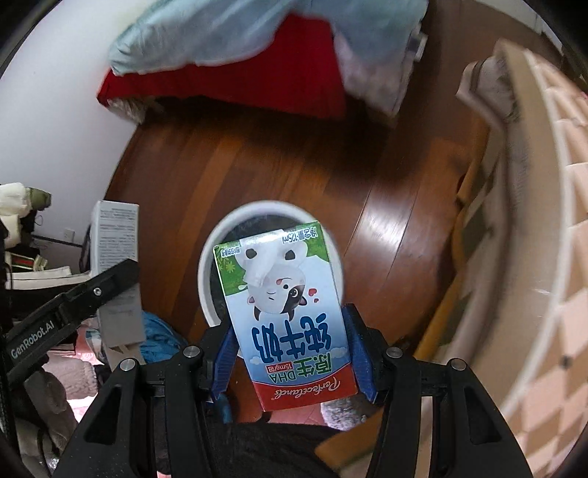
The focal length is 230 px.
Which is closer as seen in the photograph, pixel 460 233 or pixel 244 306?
pixel 244 306

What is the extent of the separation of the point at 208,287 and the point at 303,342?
330 millimetres

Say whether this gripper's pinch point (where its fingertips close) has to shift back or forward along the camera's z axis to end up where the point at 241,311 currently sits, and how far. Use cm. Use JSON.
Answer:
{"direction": "back", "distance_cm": 3.6}

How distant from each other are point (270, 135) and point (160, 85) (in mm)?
567

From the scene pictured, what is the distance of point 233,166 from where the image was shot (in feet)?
2.468

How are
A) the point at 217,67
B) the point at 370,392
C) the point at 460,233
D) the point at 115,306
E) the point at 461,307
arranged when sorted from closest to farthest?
the point at 370,392 → the point at 115,306 → the point at 461,307 → the point at 460,233 → the point at 217,67

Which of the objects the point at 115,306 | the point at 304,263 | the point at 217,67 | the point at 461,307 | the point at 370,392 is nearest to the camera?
the point at 370,392

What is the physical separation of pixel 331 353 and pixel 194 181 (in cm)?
89.4

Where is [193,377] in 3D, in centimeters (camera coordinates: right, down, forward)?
(-3.5, 4.5, 6.6)

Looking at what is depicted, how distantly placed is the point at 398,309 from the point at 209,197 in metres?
0.707

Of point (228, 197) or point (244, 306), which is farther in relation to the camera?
point (228, 197)

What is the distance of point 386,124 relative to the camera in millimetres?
559

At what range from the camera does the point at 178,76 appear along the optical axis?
1.828 ft

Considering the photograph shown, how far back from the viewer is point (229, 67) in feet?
1.497

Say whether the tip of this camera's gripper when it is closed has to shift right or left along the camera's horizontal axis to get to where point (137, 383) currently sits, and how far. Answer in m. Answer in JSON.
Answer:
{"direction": "left", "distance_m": 0.055}

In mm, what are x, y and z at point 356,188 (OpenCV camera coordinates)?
(171, -163, 580)

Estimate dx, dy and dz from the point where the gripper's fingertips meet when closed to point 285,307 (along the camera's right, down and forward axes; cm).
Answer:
(-0.4, -1.2, -3.6)

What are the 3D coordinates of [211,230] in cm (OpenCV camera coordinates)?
(-27.6, -6.4, 74.1)

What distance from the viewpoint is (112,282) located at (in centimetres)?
10.9

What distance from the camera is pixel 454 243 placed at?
35.7 centimetres

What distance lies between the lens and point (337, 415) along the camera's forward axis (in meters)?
0.435

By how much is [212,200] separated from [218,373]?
0.768m

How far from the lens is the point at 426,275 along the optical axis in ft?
1.582

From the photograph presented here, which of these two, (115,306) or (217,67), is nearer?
(115,306)

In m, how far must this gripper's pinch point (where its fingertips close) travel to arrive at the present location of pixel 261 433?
0.246

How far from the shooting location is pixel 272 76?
0.450m

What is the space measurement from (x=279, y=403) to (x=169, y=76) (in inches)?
38.17
